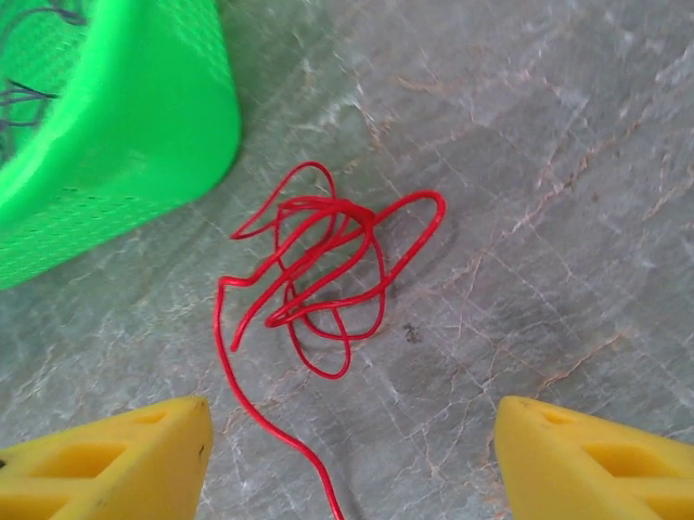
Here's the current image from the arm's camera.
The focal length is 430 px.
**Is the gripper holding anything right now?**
No, nothing

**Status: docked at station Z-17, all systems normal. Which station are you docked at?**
I'm docked at station Z-17.

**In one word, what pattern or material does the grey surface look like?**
Stone

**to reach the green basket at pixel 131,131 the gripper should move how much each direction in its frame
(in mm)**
69 left, then 50 up, then 67 forward

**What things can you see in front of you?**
A red cord, a green basket, yellow gripper fingers

